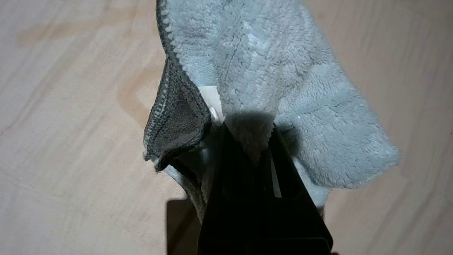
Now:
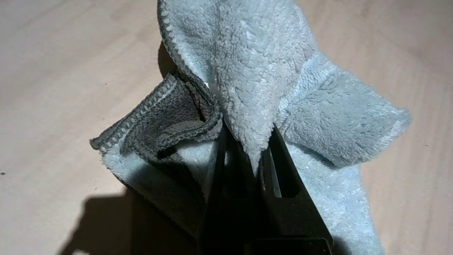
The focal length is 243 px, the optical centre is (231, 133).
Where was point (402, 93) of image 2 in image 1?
out of view
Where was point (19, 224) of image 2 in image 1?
out of view
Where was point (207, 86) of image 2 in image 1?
moved
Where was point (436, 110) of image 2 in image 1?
out of view
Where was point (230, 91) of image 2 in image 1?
moved
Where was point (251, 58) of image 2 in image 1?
moved
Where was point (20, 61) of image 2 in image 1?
out of view
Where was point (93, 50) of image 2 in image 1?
out of view
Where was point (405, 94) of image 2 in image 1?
out of view
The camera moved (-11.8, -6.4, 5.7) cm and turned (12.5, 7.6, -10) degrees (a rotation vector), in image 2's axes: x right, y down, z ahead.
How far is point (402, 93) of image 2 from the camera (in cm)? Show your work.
Same point in image 1: out of view, so can't triangulate
Estimated depth ≈ 17.5 cm
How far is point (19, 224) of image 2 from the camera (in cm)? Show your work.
Same point in image 1: out of view, so can't triangulate
Estimated depth ≈ 10.9 cm
